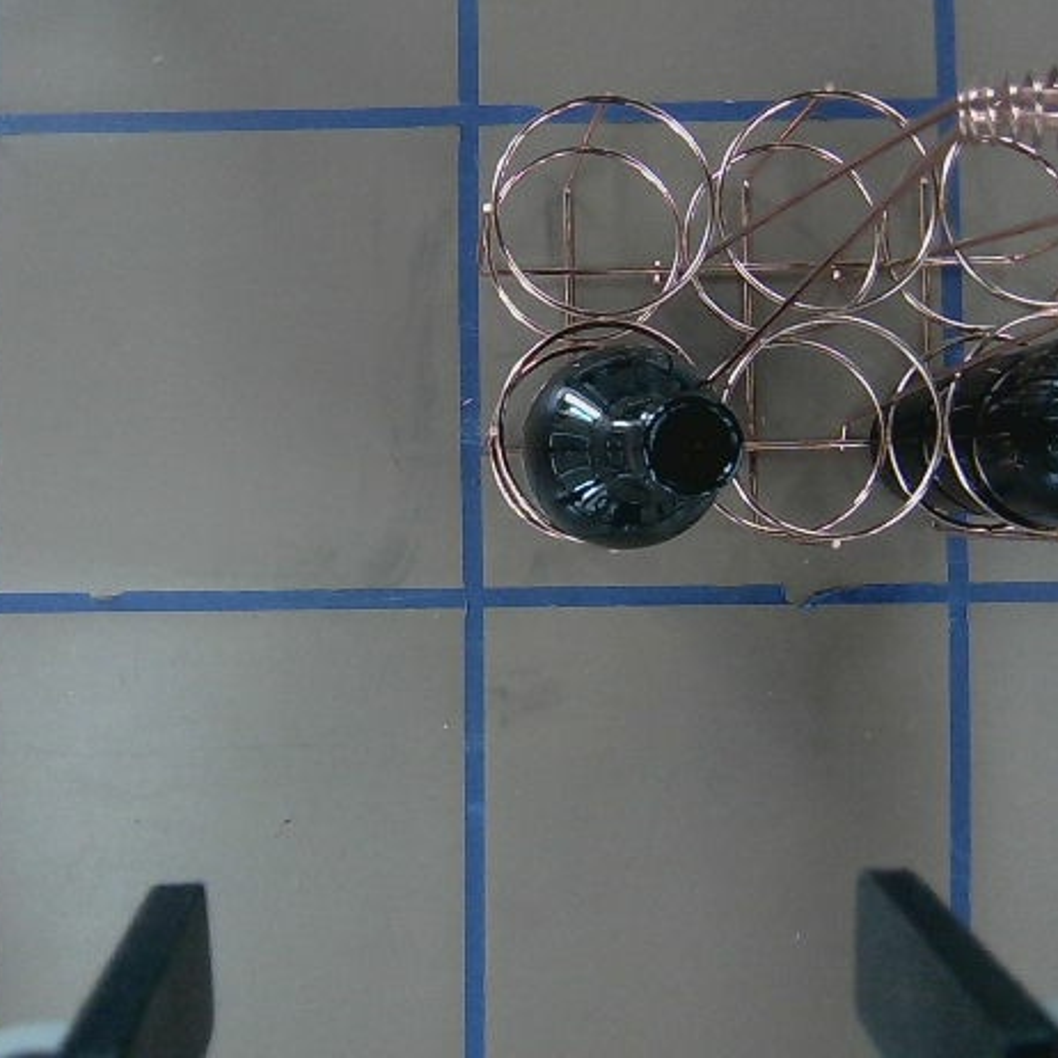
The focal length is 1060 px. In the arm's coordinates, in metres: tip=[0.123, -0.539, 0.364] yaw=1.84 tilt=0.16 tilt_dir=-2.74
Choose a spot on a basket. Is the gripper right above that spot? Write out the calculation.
Basket: pixel (740, 278)
Spot straight below the gripper: (491, 671)
Offset right in the picture ≈ 0.128 m
Offset up in the picture ≈ 0.192 m
Picture right, in the arm's axes = (cos(yaw), sin(yaw)) = (cos(1.84), sin(1.84)) = (-0.266, 0.964)
Picture up, in the arm's axes = (-sin(yaw), cos(yaw)) = (-0.964, -0.266)
Move = offset right × picture right + offset up × picture up = 0.128 × (-0.266, 0.964) + 0.192 × (-0.964, -0.266) = (-0.219, 0.072) m
Goal = tip + move = (0.123, -0.539) + (-0.219, 0.072) = (-0.096, -0.467) m
Length of the move = √((-0.219)² + 0.072²) = 0.231 m
Lined up (within 0.02 m)? 0.231 ≥ 0.02, so no
